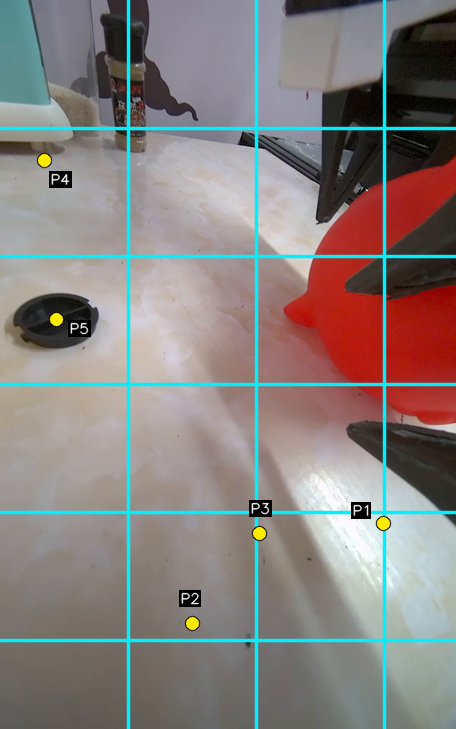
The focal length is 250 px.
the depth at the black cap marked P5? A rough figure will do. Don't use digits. Fourteen centimetres
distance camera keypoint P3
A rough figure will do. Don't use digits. Ten centimetres
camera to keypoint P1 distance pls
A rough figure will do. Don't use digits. Eleven centimetres
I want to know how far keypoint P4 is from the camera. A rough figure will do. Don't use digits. Twenty-seven centimetres
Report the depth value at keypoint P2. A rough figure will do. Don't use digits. Eight centimetres
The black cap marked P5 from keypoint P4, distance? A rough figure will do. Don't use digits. Twenty-five centimetres
